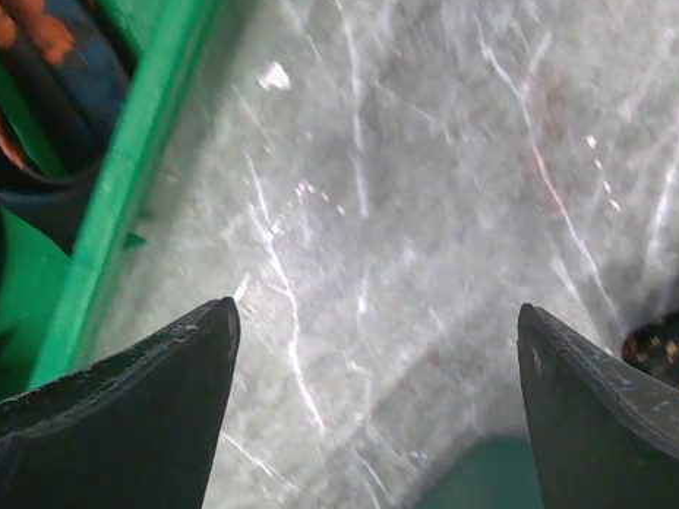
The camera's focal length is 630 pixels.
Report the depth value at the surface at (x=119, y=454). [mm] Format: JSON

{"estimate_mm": 92}

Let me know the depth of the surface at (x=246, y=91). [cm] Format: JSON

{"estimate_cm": 27.1}

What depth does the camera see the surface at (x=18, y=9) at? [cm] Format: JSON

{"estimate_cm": 25.5}

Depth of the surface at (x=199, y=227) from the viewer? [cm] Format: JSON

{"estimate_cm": 28.5}

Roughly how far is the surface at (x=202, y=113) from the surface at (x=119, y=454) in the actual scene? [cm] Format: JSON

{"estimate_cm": 20.4}

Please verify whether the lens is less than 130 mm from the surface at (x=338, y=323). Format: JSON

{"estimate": false}

